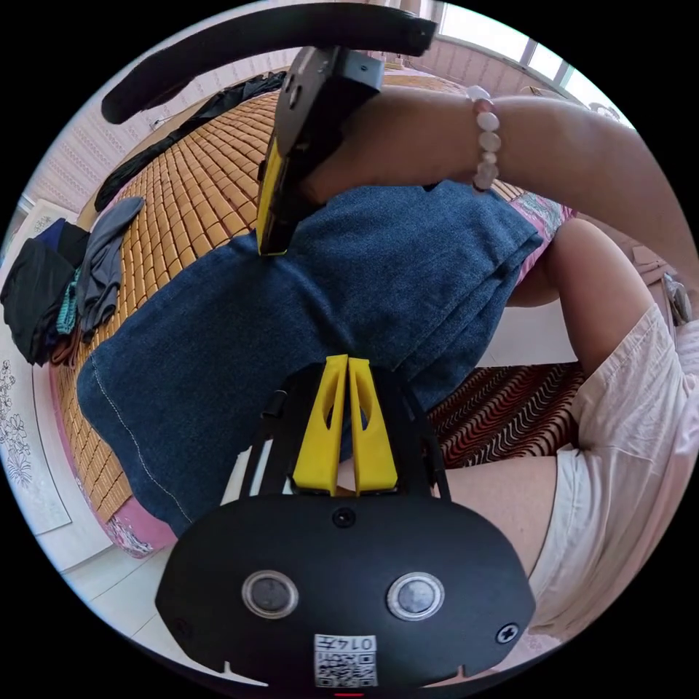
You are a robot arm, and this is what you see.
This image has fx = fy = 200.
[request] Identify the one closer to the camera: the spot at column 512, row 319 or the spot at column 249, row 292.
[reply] spot at column 249, row 292
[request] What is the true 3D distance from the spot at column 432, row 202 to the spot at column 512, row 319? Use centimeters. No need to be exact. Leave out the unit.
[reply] 89
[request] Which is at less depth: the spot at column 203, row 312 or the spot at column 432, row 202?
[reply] spot at column 203, row 312
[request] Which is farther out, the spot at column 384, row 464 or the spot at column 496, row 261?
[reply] spot at column 496, row 261
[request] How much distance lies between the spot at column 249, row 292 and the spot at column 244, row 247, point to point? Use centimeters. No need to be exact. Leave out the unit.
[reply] 6
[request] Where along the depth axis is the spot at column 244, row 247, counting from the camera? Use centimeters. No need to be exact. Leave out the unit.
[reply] 17
